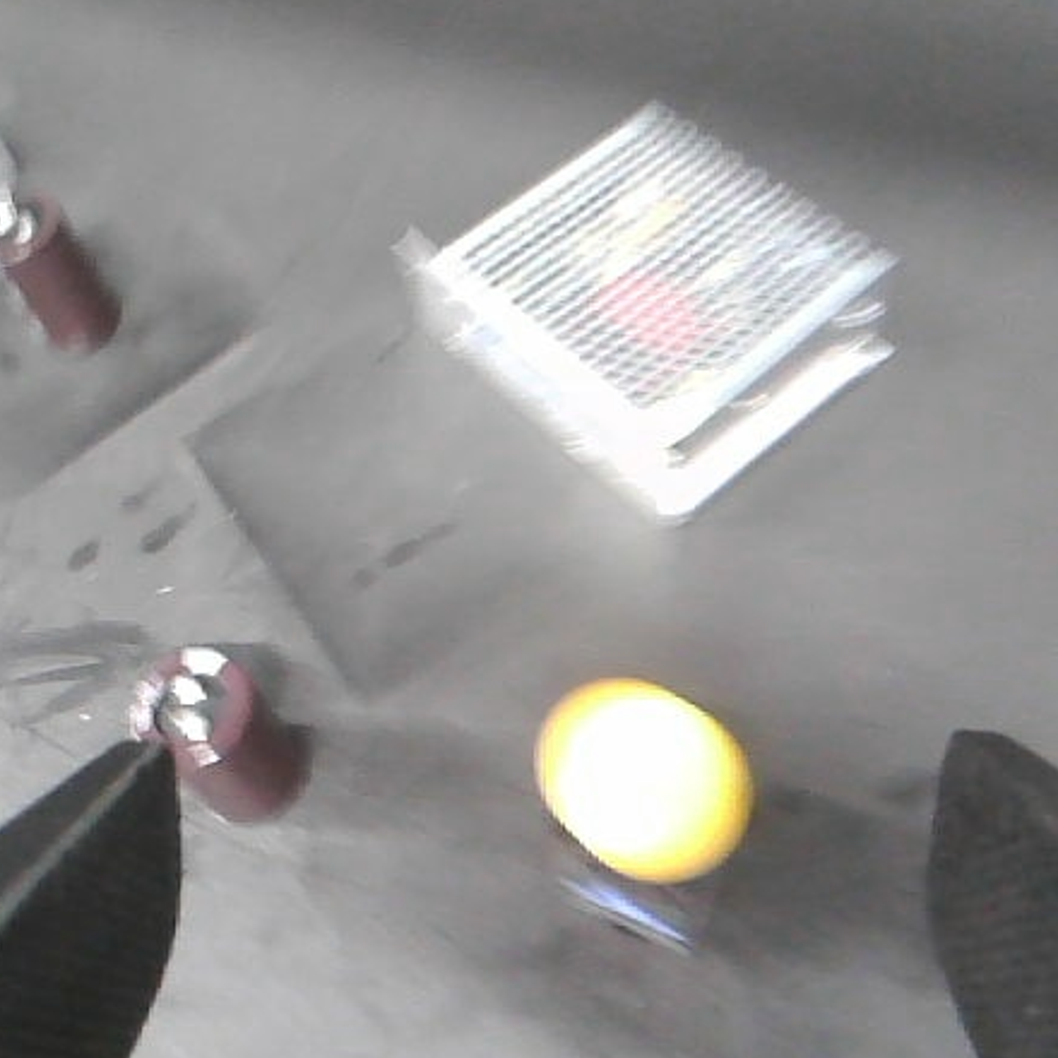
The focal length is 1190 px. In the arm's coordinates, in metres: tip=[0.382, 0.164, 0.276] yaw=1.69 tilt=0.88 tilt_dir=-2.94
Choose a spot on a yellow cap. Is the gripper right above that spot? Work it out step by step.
Yellow cap: at (643, 775)
Spot straight below the gripper: (622, 1048)
Offset right in the image ~ 0.008 m
Offset up in the image ~ 0.046 m
Image right, in the arm's axes = (cos(yaw), sin(yaw)) = (cos(1.69), sin(1.69)) = (-0.119, 0.993)
Image up, in the arm's axes = (-sin(yaw), cos(yaw)) = (-0.993, -0.119)
Move = offset right * image right + offset up * image up = 0.008 * (-0.119, 0.993) + 0.046 * (-0.993, -0.119) = (-0.047, 0.002) m
New position = tip + move = (0.382, 0.164) + (-0.047, 0.002) = (0.335, 0.166) m
Length of the move = sqrt((-0.047)**2 + 0.002**2) = 0.047 m
Lined up (within 0.02 m)? 0.047 >= 0.02, so no
